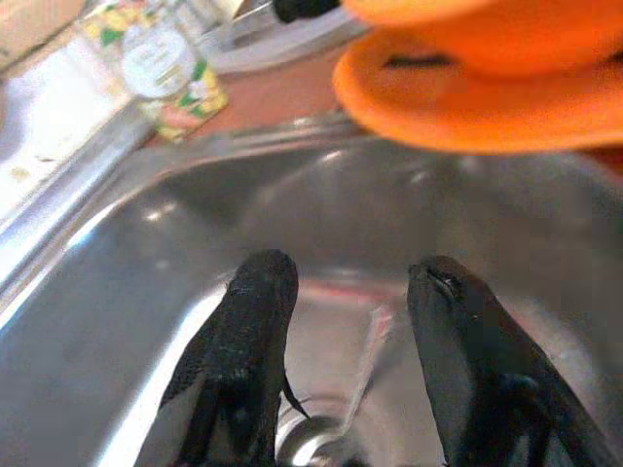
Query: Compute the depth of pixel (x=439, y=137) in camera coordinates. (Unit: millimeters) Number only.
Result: 162
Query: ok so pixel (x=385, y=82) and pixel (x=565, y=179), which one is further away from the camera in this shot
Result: pixel (x=385, y=82)
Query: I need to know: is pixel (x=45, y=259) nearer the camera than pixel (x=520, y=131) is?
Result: No.
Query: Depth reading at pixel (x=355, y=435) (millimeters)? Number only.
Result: 290
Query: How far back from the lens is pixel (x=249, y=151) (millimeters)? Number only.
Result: 293
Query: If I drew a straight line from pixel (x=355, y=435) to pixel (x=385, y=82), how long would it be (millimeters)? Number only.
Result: 245
